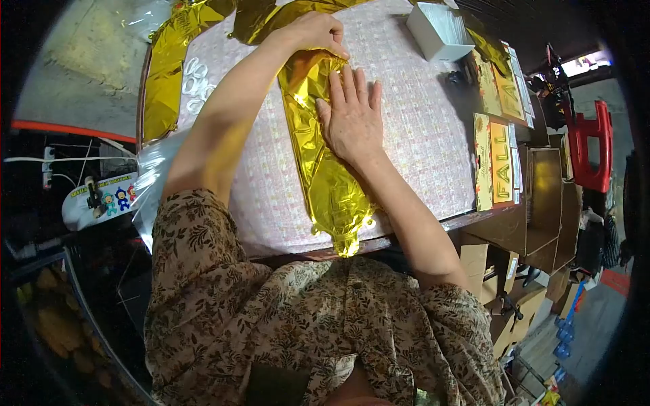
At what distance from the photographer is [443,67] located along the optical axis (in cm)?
31.4

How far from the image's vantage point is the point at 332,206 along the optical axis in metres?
0.345

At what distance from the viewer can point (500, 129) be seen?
0.304 meters

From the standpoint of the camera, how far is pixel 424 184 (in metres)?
0.339

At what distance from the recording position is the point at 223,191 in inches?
8.48

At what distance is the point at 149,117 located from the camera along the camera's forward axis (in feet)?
1.083

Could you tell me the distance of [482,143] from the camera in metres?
0.312

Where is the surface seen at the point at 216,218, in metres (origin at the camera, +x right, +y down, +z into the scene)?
(-0.101, 0.015, 0.184)

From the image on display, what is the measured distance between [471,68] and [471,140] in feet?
0.545

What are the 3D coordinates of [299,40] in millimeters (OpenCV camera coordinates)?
(-31, -234, 233)

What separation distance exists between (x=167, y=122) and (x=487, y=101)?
0.645 meters

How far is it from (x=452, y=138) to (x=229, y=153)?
1.247 feet

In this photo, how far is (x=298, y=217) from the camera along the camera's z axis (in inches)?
13.71

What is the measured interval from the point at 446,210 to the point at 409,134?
15.7 cm

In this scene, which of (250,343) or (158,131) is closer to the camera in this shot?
(250,343)

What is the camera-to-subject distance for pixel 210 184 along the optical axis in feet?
0.622

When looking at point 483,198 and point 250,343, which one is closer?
point 250,343

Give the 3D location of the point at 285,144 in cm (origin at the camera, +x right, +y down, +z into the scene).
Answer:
(-6.0, -9.8, 34.0)

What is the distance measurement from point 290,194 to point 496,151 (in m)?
0.432

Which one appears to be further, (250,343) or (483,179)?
(483,179)

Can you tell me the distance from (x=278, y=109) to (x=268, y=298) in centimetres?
29.7
